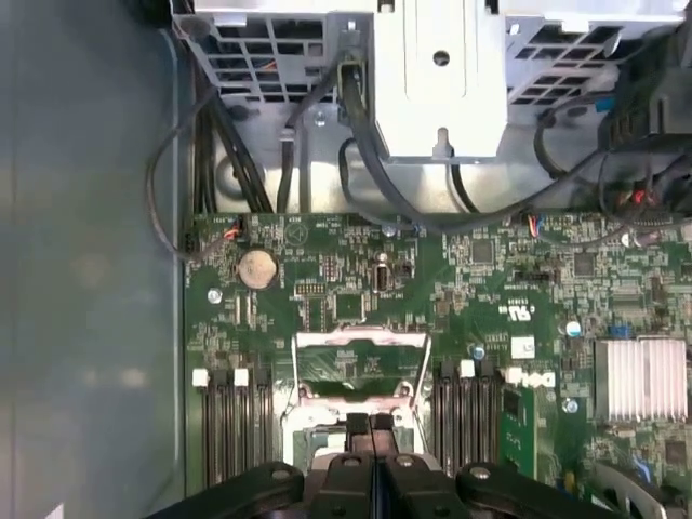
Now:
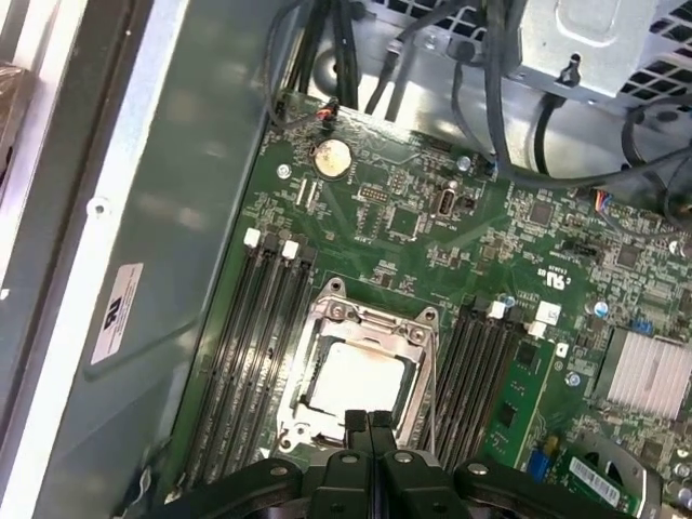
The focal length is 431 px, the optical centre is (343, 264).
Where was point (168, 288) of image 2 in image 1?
[114, 487]
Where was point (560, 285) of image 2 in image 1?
[526, 316]
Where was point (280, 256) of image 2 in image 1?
[234, 387]
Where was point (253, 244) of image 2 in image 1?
[203, 384]
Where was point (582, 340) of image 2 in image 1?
[566, 363]
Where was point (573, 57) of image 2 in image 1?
[440, 131]
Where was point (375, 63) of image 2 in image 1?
[274, 154]
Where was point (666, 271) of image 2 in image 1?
[627, 267]
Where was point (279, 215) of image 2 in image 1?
[224, 340]
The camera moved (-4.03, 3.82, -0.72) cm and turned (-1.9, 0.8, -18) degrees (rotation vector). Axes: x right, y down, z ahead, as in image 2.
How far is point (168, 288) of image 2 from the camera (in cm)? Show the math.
Same point in image 1: (114, 487)
Lens distortion: small
With the camera's turn undone = (114, 487) rotated by (1.9, -0.8, 18) degrees = (54, 390)
Shift in x = 54 - 168 = -114 px
Pixels from centre = 54 - 343 = -289 px
Depth = (focal length * move right - pixels from centre * move ahead) / shift = (431 * (-4.03) - (-289) * (-0.72)) / (-114) = (-1736.93 - 208.08) / (-114) = -1945.01 / (-114) = 17.1 cm
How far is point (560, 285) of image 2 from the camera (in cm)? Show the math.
Same point in image 1: (526, 316)
Lens distortion: small
With the camera's turn undone = (526, 316) rotated by (1.9, -0.8, 18) degrees = (496, 354)
Shift in y = 354 - 285 = 69 px
Pixels from centre = 354 - 264 = 90 px
Depth = (focal length * move down - pixels from centre * move ahead) / shift = (431 * 3.82 - 90 * (-0.72)) / 69 = (1646.42 - (-64.8)) / 69 = 1711.22 / 69 = 24.8 cm
